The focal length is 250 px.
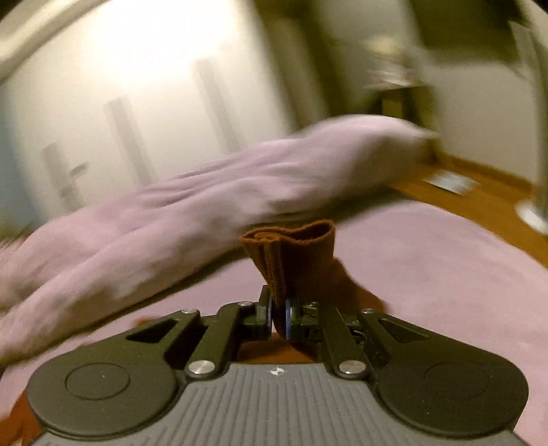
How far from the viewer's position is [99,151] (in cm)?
170.6

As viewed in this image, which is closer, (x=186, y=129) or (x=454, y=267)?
(x=454, y=267)

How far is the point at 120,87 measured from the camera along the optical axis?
1.559 m

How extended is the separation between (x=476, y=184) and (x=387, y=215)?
1.570 meters

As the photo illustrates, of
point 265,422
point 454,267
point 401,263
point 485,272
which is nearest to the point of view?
point 265,422

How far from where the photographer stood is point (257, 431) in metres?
0.037

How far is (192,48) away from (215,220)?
191.6cm

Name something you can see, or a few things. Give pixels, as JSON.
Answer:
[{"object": "brown sleeve", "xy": [295, 254]}]

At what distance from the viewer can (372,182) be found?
501 millimetres

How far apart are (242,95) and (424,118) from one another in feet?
4.769

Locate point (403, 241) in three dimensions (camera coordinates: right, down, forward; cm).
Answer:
(19.6, 1.4, 36.3)

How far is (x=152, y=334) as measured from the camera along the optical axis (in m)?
0.071

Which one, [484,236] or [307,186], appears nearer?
[484,236]

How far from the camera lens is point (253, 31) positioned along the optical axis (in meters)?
1.638

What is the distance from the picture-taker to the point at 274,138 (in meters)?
2.038

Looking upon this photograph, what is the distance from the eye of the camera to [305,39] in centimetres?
285.8

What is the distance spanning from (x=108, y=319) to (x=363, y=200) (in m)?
0.639

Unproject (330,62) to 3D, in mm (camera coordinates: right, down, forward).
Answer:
(668, -2124, 2658)
